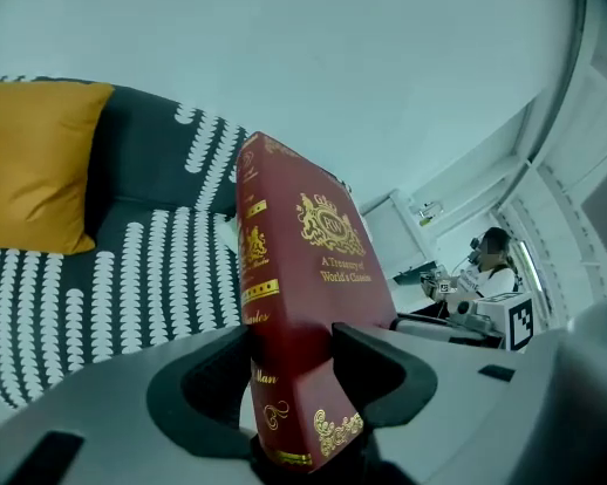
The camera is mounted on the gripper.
Q1. Hey, which is nearer the camera, the point at (369,221) or the point at (313,98)?
A1. point at (313,98)

Q2. How far away from the viewer does the point at (396,150) sit, in centimeters? A rough figure will do.
A2. 74

Q3. I'm trying to figure out if the point at (168,137) or the point at (355,94) is closer to the camera. Which?
A3. point at (168,137)

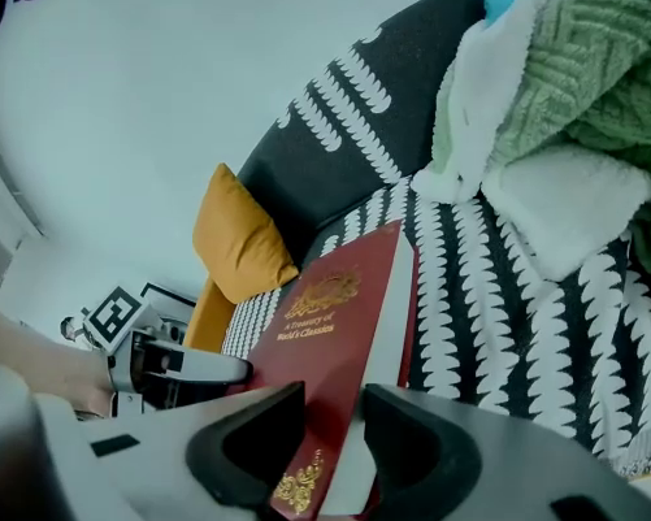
Q4. Hey, which is nearer the camera, the point at (254,182) or the point at (478,285)?
A4. point at (478,285)

Q5. How far away from the viewer does the point at (303,260) sit, in centimeters? A rough figure will do.
A5. 56

Q6. I'm trying to figure out if the point at (250,290) or the point at (290,124) is closer to the camera. Which?
A6. point at (290,124)

